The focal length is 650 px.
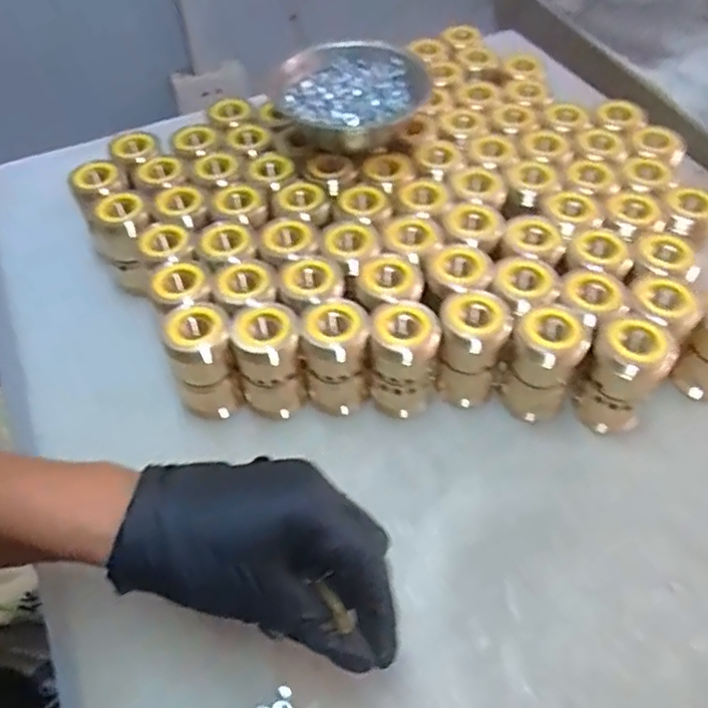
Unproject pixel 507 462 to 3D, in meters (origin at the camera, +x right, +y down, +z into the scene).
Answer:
(0.097, 0.069, 0.412)

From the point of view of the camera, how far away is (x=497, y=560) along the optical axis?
1.211ft

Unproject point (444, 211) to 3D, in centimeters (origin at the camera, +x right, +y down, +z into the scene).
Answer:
(6.4, -10.1, 46.0)

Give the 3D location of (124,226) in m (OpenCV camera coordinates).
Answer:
(-0.165, -0.092, 0.470)

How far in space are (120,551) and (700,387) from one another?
0.379m

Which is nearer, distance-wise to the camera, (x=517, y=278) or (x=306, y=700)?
(x=306, y=700)

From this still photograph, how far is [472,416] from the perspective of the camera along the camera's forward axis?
0.439 m

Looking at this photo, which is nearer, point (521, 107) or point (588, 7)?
point (521, 107)

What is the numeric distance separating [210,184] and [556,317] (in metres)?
0.269

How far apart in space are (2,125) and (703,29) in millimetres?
793

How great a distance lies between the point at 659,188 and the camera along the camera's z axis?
47.4 centimetres

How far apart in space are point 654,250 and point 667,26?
0.526m

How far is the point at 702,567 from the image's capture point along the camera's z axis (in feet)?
1.202

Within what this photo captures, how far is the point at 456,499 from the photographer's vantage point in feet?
1.308

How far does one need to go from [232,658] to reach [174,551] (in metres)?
0.099

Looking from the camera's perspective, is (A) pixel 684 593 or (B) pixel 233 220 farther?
(B) pixel 233 220

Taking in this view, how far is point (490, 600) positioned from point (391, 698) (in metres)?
0.074

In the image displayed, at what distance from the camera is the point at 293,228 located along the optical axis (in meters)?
0.453

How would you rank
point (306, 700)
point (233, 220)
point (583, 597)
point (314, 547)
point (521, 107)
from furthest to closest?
point (521, 107)
point (233, 220)
point (583, 597)
point (306, 700)
point (314, 547)

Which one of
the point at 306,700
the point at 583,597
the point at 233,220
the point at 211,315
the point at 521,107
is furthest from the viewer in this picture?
the point at 521,107

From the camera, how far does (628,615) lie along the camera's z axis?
35.0 cm

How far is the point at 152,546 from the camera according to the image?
0.266 meters

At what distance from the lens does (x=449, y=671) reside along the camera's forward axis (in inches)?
13.03
